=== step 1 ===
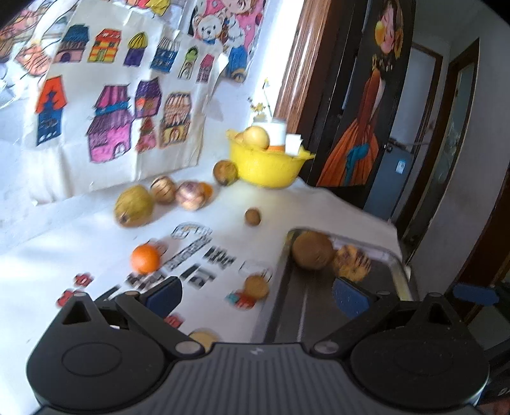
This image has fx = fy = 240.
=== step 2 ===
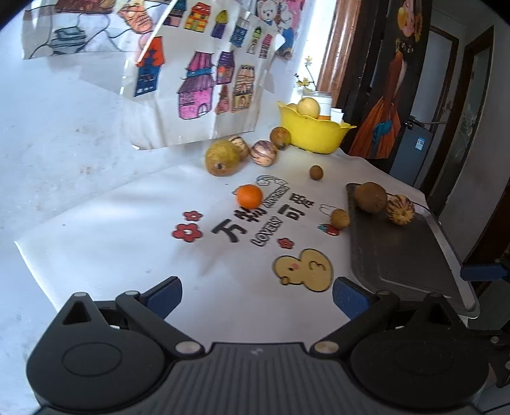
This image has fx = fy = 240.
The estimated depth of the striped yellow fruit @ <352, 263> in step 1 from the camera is 11 in.
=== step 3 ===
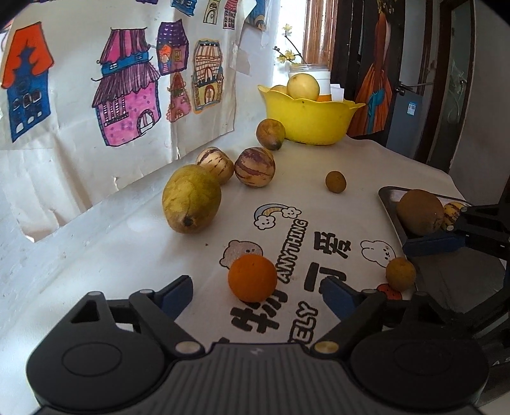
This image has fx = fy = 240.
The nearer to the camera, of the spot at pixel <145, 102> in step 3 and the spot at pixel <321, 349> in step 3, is the spot at pixel <321, 349> in step 3.
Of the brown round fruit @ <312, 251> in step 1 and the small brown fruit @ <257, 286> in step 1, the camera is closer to the small brown fruit.
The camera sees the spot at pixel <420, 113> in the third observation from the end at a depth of 70 in.
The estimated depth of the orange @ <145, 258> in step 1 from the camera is 9 in.
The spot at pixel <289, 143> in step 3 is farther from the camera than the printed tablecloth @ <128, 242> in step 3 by 10 in.
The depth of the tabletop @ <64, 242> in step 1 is 9 in.
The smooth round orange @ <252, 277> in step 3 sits 6 in from the camera.
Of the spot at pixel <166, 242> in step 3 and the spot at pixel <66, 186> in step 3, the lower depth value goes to the spot at pixel <66, 186> in step 3.
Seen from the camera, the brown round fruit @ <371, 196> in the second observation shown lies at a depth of 14 in.
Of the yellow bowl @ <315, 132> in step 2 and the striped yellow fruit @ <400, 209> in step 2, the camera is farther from the yellow bowl.
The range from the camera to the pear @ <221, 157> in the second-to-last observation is 13 in.
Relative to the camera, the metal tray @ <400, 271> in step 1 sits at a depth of 13 in.
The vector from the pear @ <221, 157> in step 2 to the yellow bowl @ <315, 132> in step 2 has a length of 12 in.
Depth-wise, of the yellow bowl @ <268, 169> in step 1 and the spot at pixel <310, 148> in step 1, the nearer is the yellow bowl @ <268, 169> in step 1.
